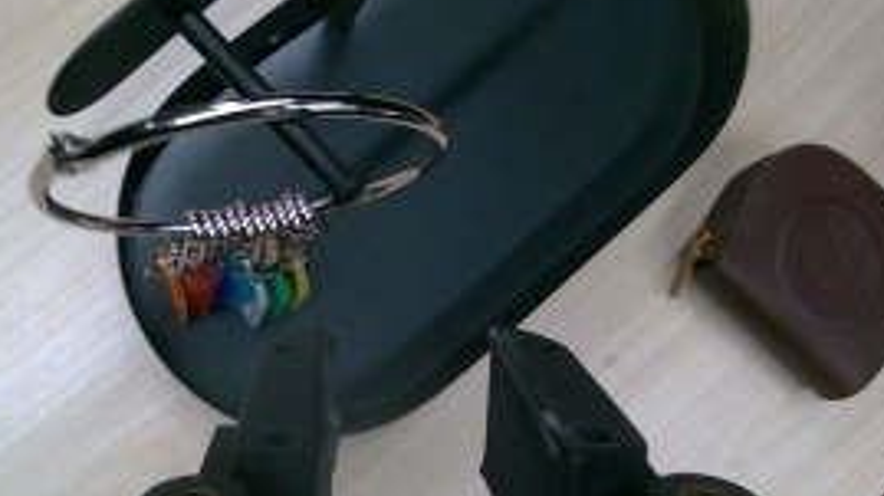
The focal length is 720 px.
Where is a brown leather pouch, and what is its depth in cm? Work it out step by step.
Position in the image: (810, 254)
Edges: (762, 338), (873, 179)
Size in pixels = sqrt((873 - 762)**2 + (338 - 179)**2) = 194 px
Actual size ~ 8.8 cm
Distance = focal length * actual size / size in pixels = 720 * 8.8 / 194 = 32.7 cm
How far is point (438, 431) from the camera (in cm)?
31.0
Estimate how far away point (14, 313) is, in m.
0.28
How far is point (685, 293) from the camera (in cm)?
33.3
